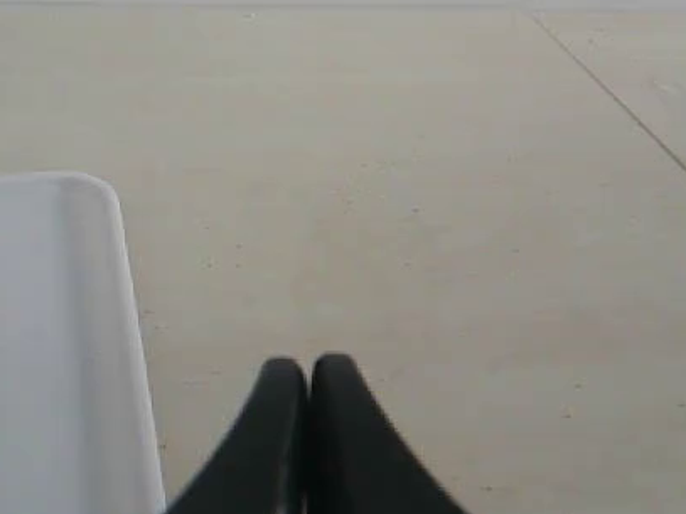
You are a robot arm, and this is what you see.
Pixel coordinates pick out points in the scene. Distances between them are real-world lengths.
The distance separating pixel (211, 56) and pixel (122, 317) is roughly 279 mm.
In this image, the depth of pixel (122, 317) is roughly 370 mm.
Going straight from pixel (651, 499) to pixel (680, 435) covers 40 mm.
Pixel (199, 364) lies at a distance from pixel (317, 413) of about 270 mm.
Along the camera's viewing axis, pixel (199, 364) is 361 mm out.
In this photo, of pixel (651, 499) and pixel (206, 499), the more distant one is pixel (651, 499).
